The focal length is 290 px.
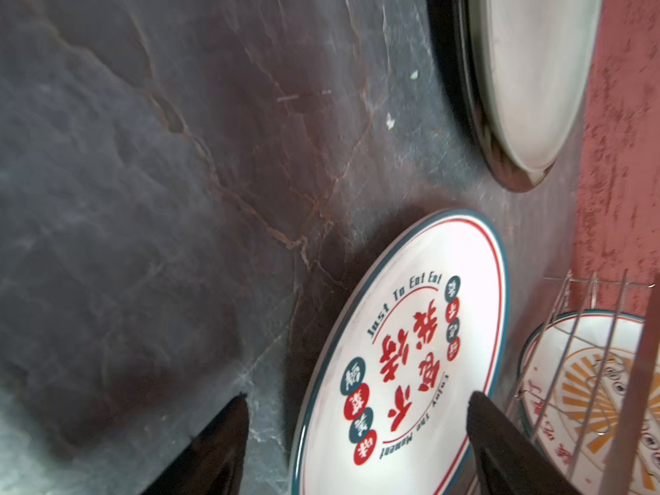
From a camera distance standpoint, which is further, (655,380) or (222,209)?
(655,380)

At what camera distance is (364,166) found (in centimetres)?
13.5

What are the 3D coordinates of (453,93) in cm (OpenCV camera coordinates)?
(7.5, -8.7, 16.9)

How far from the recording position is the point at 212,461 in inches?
3.00

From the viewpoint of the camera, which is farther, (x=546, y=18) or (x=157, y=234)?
(x=546, y=18)

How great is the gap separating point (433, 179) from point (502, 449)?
0.135 metres

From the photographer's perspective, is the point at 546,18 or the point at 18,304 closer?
the point at 18,304

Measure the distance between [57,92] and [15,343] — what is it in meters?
0.057

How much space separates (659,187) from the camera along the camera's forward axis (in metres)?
0.348

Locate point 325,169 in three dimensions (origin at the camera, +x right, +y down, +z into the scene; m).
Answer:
(-0.001, -0.031, 0.123)

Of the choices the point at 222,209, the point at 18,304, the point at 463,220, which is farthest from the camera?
the point at 463,220

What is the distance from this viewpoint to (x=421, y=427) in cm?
20.5

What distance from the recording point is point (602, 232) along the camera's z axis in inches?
16.52

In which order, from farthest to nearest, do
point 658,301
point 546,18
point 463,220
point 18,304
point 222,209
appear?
point 658,301
point 546,18
point 463,220
point 222,209
point 18,304

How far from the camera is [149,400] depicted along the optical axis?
9.9 cm

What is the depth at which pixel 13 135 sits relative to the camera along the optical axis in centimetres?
7.2

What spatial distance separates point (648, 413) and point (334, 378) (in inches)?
12.77

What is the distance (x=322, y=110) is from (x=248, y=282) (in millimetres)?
69

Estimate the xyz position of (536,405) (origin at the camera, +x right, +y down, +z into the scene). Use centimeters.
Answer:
(20.3, 14.4, 26.8)

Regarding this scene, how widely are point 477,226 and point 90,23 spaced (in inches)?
7.15

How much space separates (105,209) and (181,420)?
0.227ft

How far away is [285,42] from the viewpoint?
0.340 feet

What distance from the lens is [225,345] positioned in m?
0.110
